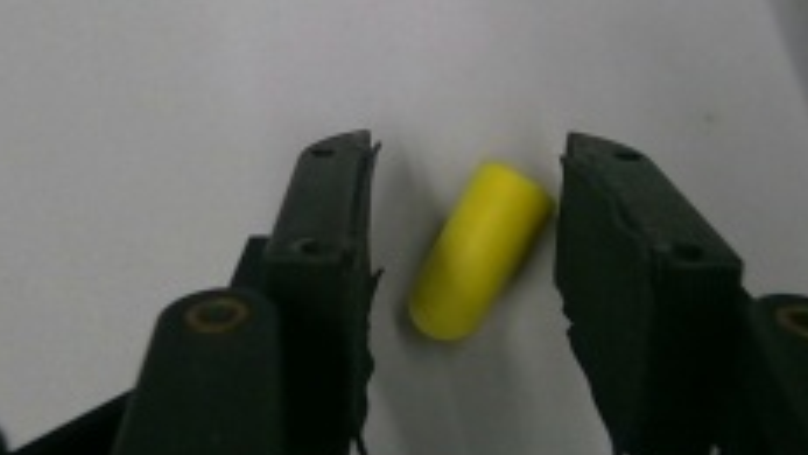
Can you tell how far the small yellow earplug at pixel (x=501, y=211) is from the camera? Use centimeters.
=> Around 10.2 centimeters
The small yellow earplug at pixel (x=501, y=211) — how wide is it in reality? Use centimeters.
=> Around 1.0 centimeters
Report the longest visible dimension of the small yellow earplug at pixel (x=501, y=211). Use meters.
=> Around 0.024 meters
